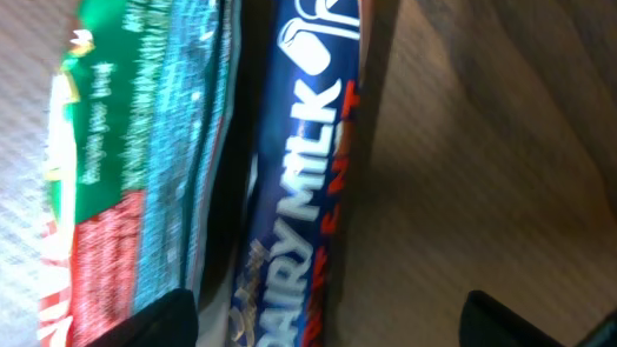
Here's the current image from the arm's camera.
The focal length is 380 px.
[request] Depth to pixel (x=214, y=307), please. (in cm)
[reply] 12.3
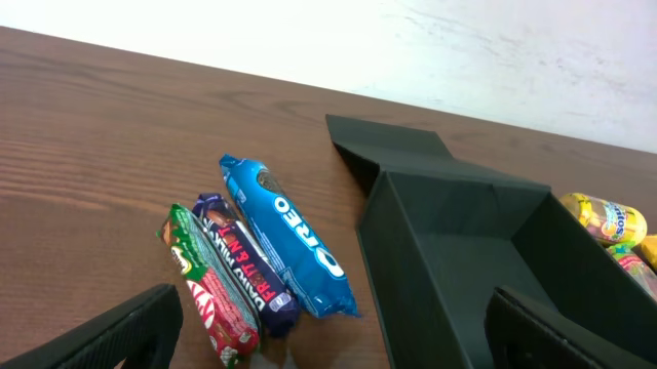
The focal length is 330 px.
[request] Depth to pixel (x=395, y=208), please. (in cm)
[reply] 26.9
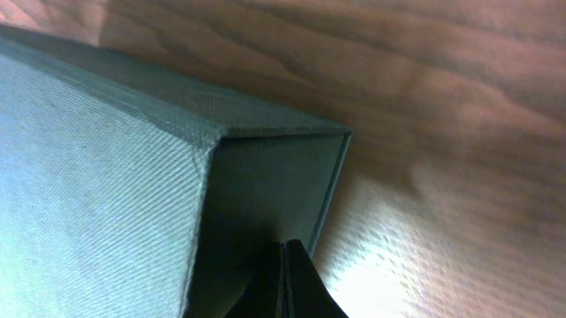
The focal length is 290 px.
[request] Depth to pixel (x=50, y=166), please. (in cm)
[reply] 8.5
